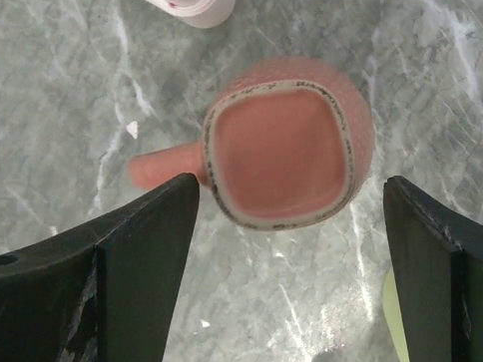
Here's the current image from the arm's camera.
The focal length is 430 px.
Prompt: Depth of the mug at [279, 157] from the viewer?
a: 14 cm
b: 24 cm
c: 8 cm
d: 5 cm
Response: a

